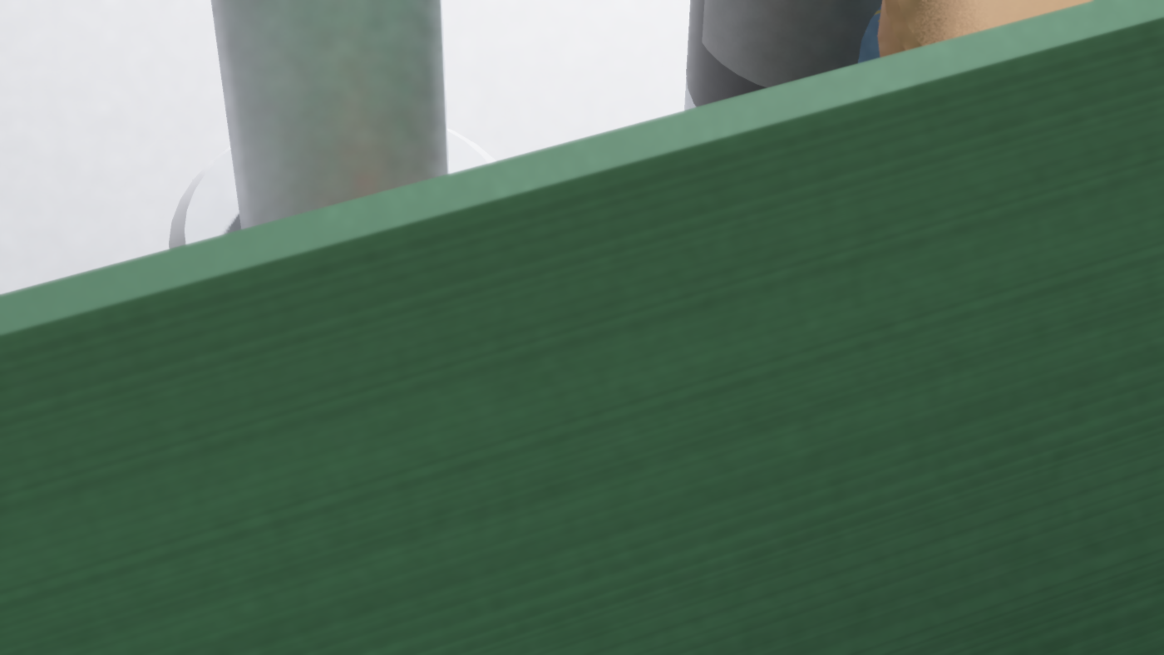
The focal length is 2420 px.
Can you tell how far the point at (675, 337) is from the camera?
Depth: 32.6 cm.
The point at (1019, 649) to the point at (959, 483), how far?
Roughly 6.0 cm.
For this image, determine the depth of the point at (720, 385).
Its depth is about 33.8 cm.
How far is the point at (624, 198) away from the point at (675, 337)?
About 3.1 cm, straight-line.
